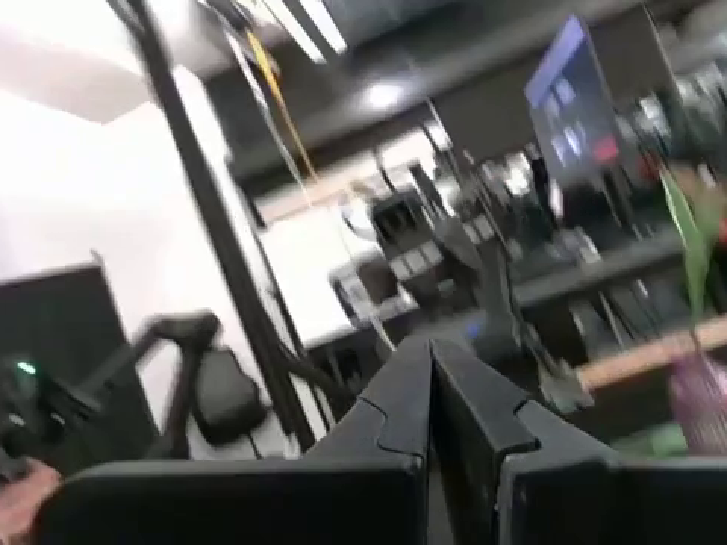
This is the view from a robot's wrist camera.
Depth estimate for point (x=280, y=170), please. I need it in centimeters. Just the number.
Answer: 358.9
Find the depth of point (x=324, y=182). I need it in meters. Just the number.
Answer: 3.538
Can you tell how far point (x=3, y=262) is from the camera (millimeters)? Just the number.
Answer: 2624
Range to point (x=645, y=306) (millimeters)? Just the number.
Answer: 2738
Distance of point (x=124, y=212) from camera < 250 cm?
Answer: no
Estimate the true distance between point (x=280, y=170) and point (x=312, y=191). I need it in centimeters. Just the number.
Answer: 28.5
